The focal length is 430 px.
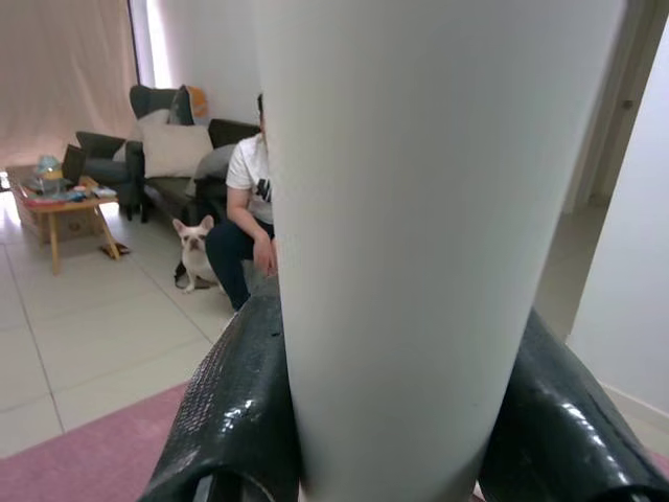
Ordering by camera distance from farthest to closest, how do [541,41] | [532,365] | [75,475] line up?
[75,475]
[532,365]
[541,41]

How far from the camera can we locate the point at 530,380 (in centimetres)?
6.0

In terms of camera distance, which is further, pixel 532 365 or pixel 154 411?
pixel 154 411

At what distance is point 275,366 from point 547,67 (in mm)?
50

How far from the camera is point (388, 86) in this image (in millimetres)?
44

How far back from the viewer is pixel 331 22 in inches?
1.64

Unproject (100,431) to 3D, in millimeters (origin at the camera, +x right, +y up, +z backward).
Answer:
(-245, -188, -436)

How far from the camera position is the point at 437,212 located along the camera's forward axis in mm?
51

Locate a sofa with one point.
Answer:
[167, 190]

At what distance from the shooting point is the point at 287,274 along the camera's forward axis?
0.055 meters

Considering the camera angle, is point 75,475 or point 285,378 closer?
point 285,378

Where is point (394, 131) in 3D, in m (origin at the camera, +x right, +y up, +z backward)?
(0.006, 0.013, -0.046)

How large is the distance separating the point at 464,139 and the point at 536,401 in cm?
3.7

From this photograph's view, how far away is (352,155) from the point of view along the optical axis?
48 mm

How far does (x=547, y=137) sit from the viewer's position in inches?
1.87

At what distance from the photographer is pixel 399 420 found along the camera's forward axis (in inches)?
2.17

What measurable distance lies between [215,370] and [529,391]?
0.147 ft
